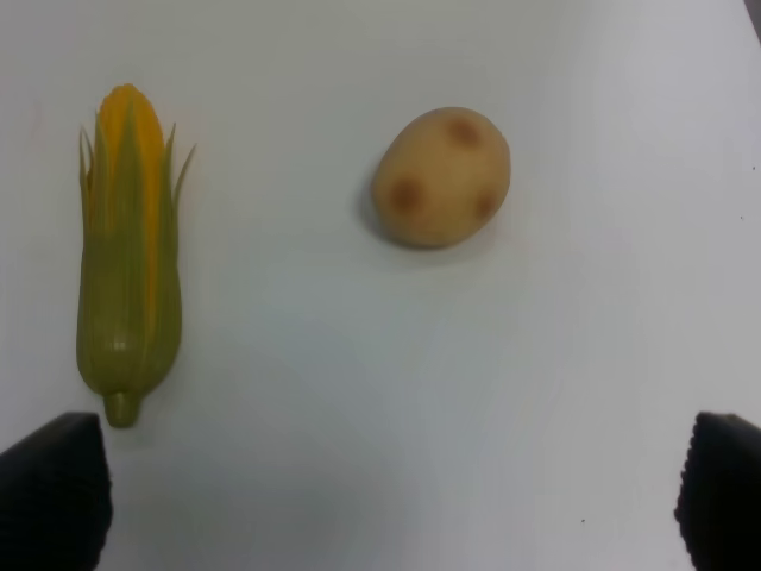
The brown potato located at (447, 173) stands fifty-five millimetres high.
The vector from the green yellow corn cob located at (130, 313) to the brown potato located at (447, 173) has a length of one hundred sixty-seven millimetres.
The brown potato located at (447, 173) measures seventy-five millimetres across.
